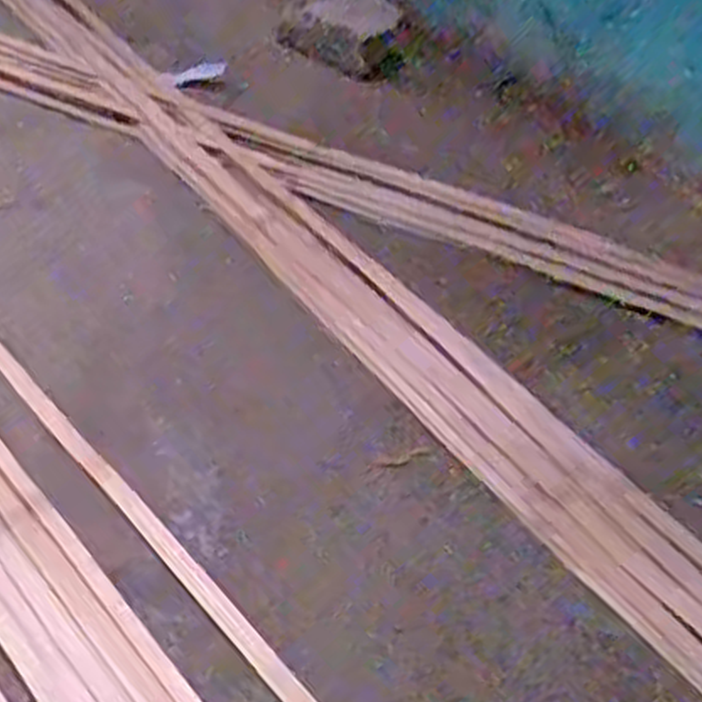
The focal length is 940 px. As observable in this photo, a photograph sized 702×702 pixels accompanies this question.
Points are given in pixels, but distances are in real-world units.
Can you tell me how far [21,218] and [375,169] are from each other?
1.332 ft

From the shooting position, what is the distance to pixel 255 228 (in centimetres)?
105.9

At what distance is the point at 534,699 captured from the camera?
73.0cm

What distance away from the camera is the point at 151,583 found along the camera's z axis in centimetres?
75.4

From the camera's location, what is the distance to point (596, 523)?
2.748ft

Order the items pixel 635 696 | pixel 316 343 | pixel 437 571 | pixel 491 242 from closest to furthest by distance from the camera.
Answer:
pixel 635 696, pixel 437 571, pixel 316 343, pixel 491 242

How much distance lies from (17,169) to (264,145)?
29.1 cm

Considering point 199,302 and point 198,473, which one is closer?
point 198,473

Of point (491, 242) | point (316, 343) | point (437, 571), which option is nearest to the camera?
point (437, 571)

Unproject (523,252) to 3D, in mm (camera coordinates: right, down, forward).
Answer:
(175, -99, 1033)

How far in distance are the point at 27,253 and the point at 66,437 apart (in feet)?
0.91

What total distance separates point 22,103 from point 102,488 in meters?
0.59

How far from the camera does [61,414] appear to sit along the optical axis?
2.846ft

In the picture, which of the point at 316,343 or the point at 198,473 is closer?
the point at 198,473

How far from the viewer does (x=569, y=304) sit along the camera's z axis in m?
1.02

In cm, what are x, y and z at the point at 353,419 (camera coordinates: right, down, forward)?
(0.1, 6.5, 88.9)

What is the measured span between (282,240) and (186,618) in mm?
463

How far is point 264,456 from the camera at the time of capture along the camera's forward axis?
2.804ft

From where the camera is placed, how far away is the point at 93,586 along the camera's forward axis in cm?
74.5

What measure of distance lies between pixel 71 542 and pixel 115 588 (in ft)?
0.20

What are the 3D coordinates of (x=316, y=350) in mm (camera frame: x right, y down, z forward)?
(-35, 0, 925)

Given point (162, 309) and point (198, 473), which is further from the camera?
point (162, 309)

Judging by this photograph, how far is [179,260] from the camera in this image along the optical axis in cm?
100.5
